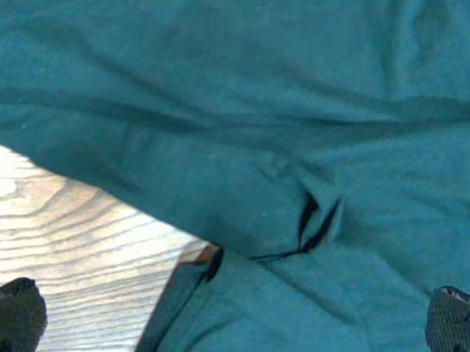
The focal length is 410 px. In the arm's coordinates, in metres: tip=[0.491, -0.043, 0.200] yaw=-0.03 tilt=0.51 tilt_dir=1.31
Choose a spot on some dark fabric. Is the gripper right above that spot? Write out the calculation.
Dark fabric: pixel (262, 78)
Going straight down, the gripper lands at: (199, 212)
Offset right in the picture ≈ 0.046 m
Offset up in the picture ≈ 0.099 m
Picture right, in the arm's axes = (cos(yaw), sin(yaw)) = (cos(-0.03), sin(-0.03)) = (1.000, -0.030)
Picture up, in the arm's axes = (-sin(yaw), cos(yaw)) = (0.030, 1.000)
Move = offset right * picture right + offset up * picture up = 0.046 * (1.000, -0.030) + 0.099 * (0.030, 1.000) = (0.049, 0.098) m
Target = tip + move = (0.491, -0.043) + (0.049, 0.098) = (0.540, 0.055) m
Length of the move = sqrt(0.049^2 + 0.098^2) = 0.110 m
Lined up (within 0.02 m)? 0.110 >= 0.02, so no
